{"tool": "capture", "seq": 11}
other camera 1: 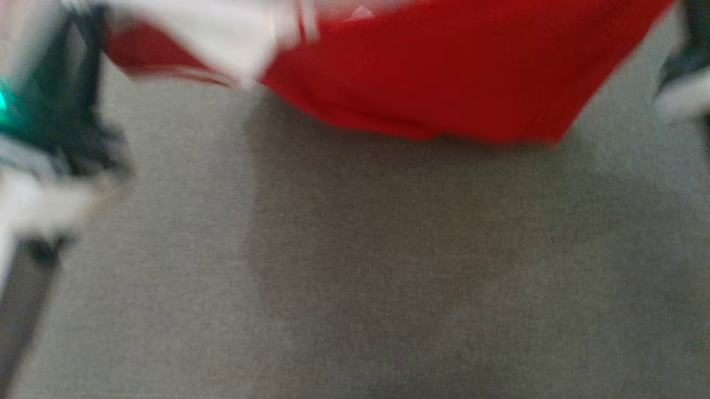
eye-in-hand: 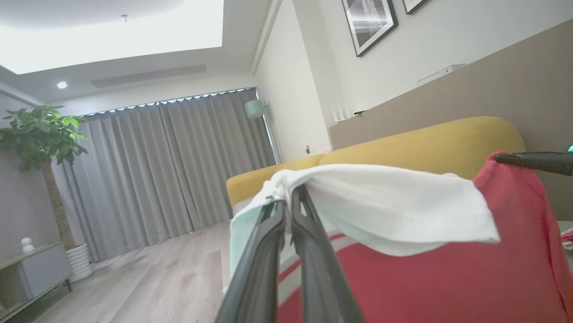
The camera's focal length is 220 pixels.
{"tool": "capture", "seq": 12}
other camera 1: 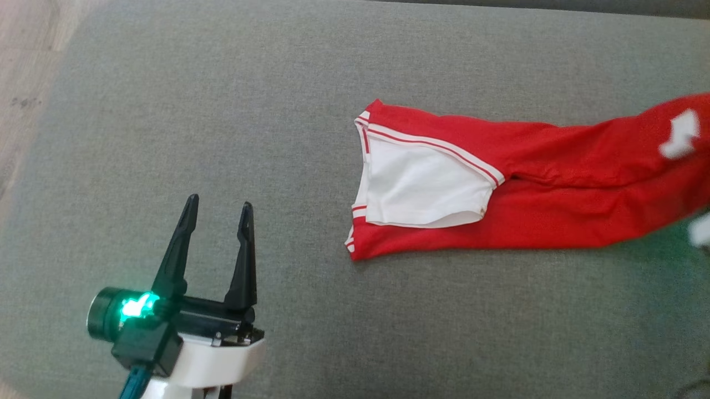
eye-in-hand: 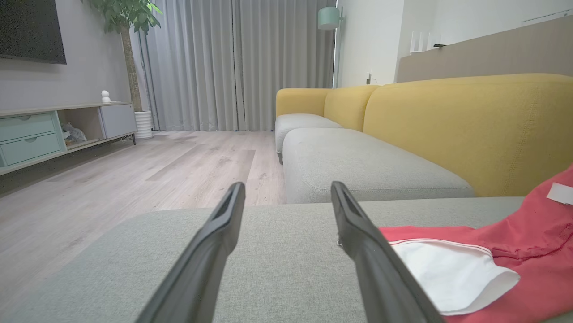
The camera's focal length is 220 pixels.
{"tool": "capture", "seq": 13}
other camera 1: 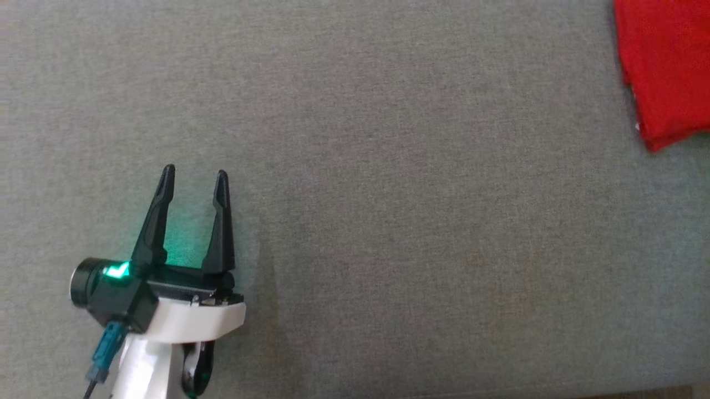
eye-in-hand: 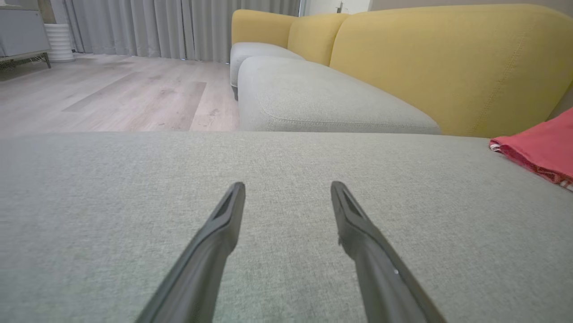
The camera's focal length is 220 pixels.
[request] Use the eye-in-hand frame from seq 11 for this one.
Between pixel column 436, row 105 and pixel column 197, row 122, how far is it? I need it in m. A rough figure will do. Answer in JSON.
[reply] {"estimate_m": 3.3}
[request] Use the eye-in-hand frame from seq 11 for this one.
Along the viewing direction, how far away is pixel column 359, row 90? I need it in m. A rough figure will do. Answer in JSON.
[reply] {"estimate_m": 1.8}
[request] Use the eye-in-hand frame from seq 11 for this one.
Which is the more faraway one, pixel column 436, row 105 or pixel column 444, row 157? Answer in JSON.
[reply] {"estimate": "pixel column 436, row 105"}
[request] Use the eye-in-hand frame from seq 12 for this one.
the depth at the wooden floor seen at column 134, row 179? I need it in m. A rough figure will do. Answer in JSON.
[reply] {"estimate_m": 1.5}
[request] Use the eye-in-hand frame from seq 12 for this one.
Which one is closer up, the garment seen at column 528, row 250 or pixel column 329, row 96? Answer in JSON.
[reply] {"estimate": "garment seen at column 528, row 250"}
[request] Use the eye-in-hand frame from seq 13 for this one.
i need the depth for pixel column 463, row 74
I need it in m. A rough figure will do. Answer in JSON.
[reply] {"estimate_m": 0.6}
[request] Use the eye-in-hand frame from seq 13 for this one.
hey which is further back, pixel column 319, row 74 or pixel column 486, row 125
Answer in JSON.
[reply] {"estimate": "pixel column 319, row 74"}
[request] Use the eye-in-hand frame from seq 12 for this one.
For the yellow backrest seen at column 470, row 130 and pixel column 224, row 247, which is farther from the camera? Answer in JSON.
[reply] {"estimate": "yellow backrest seen at column 470, row 130"}
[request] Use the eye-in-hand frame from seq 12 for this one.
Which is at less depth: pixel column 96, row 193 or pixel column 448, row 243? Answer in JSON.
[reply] {"estimate": "pixel column 448, row 243"}
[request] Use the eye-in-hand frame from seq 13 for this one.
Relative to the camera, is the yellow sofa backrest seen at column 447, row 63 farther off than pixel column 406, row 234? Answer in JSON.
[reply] {"estimate": true}
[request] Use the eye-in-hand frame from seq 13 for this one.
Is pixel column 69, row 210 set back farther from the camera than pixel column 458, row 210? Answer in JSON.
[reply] {"estimate": false}
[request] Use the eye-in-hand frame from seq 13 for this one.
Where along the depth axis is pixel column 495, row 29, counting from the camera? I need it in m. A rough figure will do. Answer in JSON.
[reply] {"estimate_m": 0.5}
